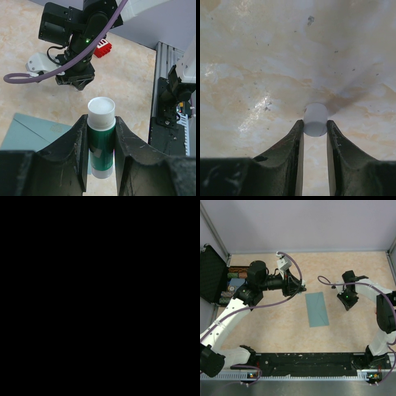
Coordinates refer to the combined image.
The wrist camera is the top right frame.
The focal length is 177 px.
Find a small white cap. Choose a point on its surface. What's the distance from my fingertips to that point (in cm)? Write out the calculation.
Where the fingertips would meet: pixel (316, 123), depth ≈ 14.9 cm
Small white cap: pixel (315, 115), depth ≈ 13.8 cm
Ahead = object depth - fingertip depth = 13.8 - 14.9 = -1.1 cm
Right of the fingertips ≈ 0.0 cm
Down from the fingertips ≈ -0.8 cm
Distance = sqrt(ahead^2 + right^2 + down^2) = sqrt((-1.1)^2 + 0.0^2 + (-0.8)^2) = 1.4 cm
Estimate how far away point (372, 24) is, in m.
0.11
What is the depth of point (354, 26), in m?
0.11
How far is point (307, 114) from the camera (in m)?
0.14
